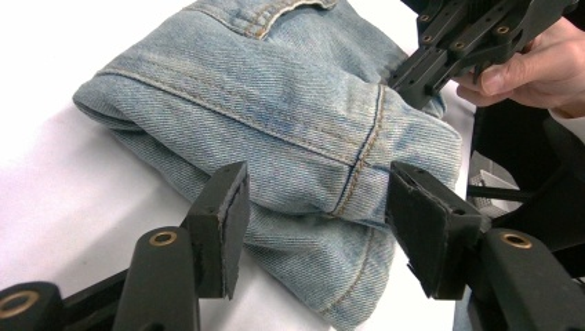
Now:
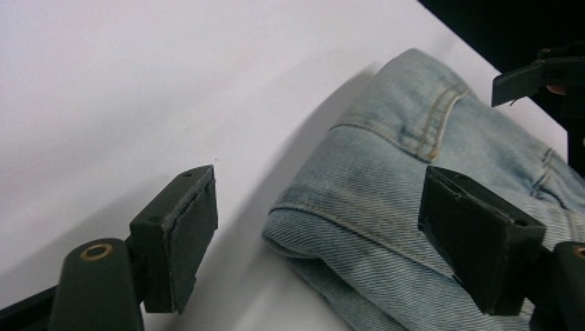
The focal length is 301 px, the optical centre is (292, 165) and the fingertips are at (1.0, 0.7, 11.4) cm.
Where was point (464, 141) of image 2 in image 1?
[308, 37]
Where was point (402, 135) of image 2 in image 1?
[235, 18]
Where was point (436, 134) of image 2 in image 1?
[269, 17]
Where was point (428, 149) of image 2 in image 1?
[256, 28]
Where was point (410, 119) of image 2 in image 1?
[248, 5]
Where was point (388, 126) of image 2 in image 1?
[223, 9]
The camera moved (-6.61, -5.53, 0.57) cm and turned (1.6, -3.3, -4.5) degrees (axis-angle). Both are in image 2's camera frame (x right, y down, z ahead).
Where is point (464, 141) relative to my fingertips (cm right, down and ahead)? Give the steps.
In image 1: (308, 37)
Lens distortion: small
Corrected for the turn = (308, 37) rotated by (-1.6, 3.3, 4.5) degrees = (335, 48)
Shift in x = 335 − 464 = -129 px
Pixels from centre = 335 − 292 = 43 px
Depth = (focal length × move right − pixels from centre × move ahead) ÷ shift = (301 × (-6.61) − 43 × 0.57) ÷ (-129) = (-1989.61 − 24.51) ÷ (-129) = -2014.12 ÷ (-129) = 15.6 cm
Right of the camera = (x − centre x) × depth ÷ focal length = (464 − 292) × 15.6 ÷ 301 = 8.9 cm
Down from the camera = (y − centre y) × depth ÷ focal length = (141 − 165) × 15.6 ÷ 301 = -1.2 cm
From the fingertips = (right, down, depth) − fingertips = (8.9, -1.2, 15.6) − (1.0, 0.7, 11.4) = (7.9, -1.9, 4.2) cm
Between the fingers? no
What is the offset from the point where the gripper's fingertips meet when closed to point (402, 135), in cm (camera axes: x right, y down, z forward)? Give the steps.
In image 1: (235, 18)
Lens distortion: small
Corrected for the turn = (235, 18) rotated by (-1.6, 3.3, 4.5) degrees = (264, 26)
Shift in x = 264 − 402 = -138 px
Pixels from centre = 264 − 292 = -28 px
Depth = (focal length × move right − pixels from centre × move ahead) ÷ shift = (301 × (-6.61) − (-28) × 0.57) ÷ (-138) = (-1989.61 − (-15.96)) ÷ (-138) = -1973.65 ÷ (-138) = 14.3 cm
Right of the camera = (x − centre x) × depth ÷ focal length = (402 − 292) × 14.3 ÷ 301 = 5.2 cm
Down from the camera = (y − centre y) × depth ÷ focal length = (135 − 165) × 14.3 ÷ 301 = -1.4 cm
From the fingertips = (right, down, depth) − fingertips = (5.2, -1.4, 14.3) − (1.0, 0.7, 11.4) = (4.2, -2.1, 2.9) cm
Between the fingers? no
